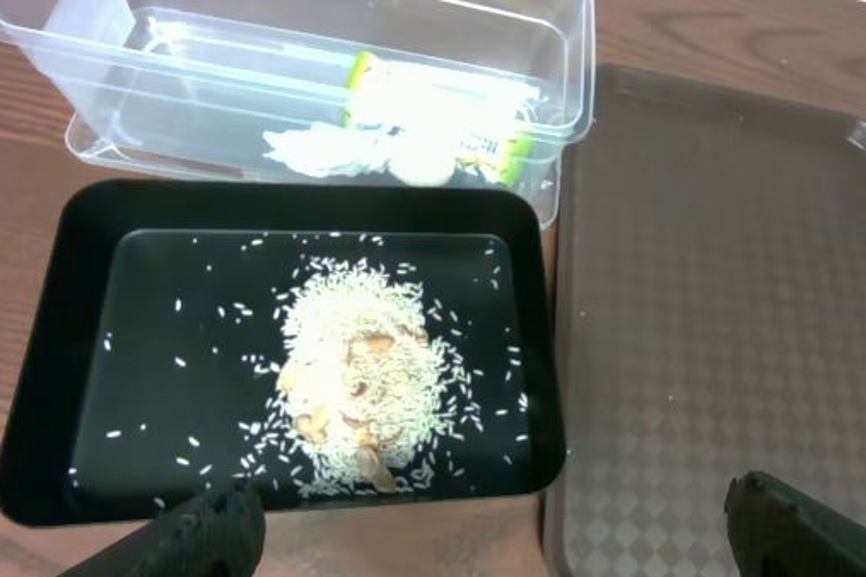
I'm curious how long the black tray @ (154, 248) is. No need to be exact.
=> ~27 centimeters
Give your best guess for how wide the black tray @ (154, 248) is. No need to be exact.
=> ~19 centimeters
